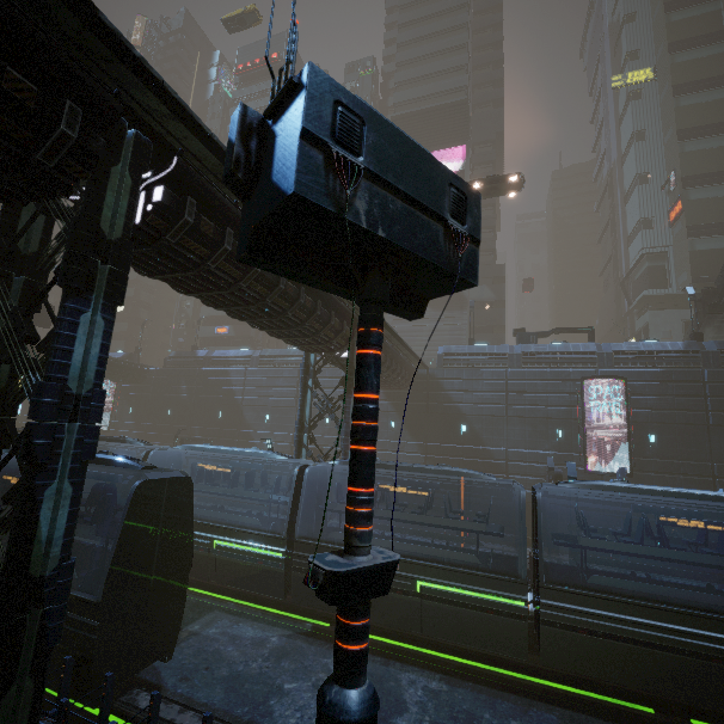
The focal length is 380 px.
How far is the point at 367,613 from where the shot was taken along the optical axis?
3490mm

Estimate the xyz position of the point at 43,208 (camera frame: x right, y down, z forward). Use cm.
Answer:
(-623, -300, 735)

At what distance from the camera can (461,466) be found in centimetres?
2927

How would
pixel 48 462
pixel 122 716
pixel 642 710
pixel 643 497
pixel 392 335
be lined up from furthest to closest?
pixel 643 497 → pixel 392 335 → pixel 642 710 → pixel 122 716 → pixel 48 462

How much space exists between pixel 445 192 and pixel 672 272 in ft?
176

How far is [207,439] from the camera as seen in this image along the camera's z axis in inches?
1442

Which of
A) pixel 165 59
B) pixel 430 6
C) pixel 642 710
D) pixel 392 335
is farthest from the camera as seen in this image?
pixel 165 59

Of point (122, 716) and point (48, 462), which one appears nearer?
point (48, 462)

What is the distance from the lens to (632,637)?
10.6 metres

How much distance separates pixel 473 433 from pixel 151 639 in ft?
80.3

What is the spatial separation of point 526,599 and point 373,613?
16.4 ft

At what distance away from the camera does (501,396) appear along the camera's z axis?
2936 cm

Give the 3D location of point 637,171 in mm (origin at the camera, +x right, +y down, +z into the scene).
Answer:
(33844, -23413, 47888)

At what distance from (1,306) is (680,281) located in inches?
2204

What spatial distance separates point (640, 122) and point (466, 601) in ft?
202

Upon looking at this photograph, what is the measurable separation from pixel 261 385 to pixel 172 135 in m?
30.1

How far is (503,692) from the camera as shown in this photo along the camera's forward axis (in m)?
11.5

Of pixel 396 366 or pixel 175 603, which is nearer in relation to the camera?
pixel 175 603

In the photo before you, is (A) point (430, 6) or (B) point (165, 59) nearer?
(A) point (430, 6)

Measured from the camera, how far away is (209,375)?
3903 cm

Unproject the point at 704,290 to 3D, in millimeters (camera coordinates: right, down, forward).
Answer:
(25817, -5348, 29464)

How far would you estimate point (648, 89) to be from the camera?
4942cm

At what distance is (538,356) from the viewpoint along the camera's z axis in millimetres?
29497
